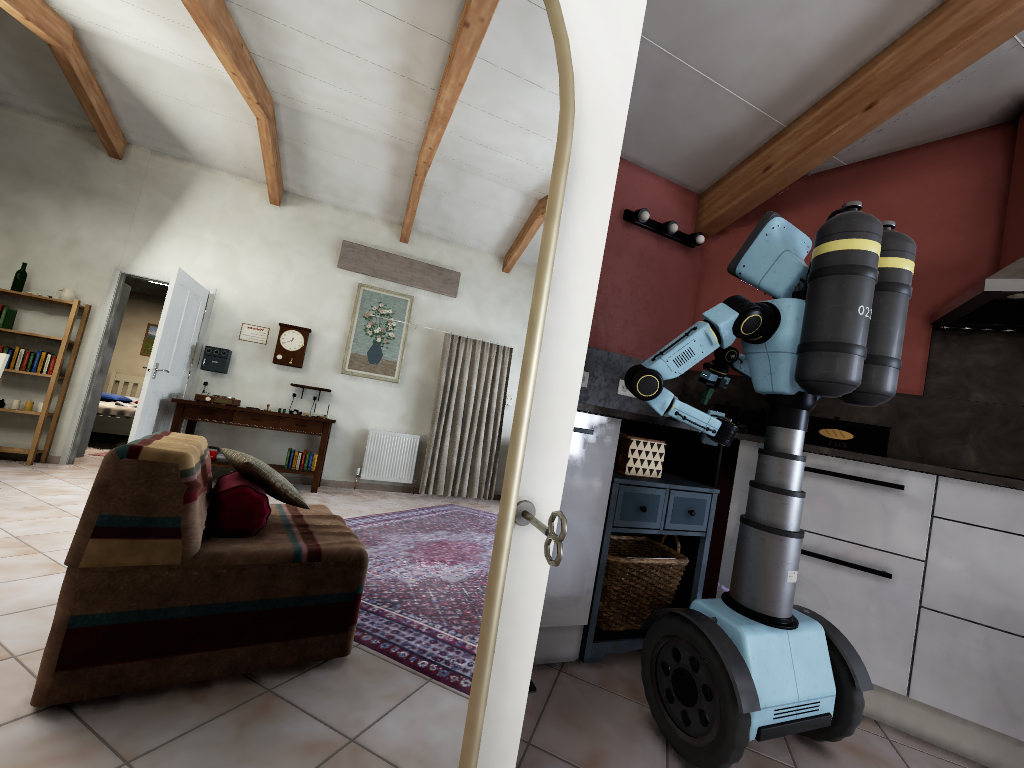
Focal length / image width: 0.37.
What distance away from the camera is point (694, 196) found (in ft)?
7.615

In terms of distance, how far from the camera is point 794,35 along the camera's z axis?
1548mm

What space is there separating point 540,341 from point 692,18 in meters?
1.845

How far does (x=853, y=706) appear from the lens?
1137 millimetres

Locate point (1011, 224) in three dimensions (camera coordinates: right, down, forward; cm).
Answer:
(210.1, -67.1, 172.6)

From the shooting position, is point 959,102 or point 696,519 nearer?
point 696,519

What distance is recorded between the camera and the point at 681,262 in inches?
90.56

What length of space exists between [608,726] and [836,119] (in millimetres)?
2376

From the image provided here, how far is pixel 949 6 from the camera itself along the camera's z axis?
140.3 centimetres

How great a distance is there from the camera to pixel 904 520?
138.0 cm

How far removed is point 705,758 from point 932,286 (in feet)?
7.082

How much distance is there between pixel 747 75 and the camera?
1697mm

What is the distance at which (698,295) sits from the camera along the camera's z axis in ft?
7.696

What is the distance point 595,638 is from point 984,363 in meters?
2.005

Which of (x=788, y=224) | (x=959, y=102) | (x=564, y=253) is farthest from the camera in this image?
(x=959, y=102)

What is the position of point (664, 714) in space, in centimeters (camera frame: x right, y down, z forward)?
(42.6, 92.3, 114.6)

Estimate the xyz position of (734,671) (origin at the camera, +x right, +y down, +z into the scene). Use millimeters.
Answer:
(539, 696, 993)

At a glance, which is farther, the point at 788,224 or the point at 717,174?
the point at 717,174

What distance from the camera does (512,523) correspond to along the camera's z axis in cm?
37.3

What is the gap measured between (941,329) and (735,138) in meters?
1.268

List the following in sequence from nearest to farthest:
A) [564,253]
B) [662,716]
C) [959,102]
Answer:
[564,253], [662,716], [959,102]

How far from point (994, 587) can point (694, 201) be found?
6.628ft

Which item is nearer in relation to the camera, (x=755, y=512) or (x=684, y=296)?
(x=755, y=512)
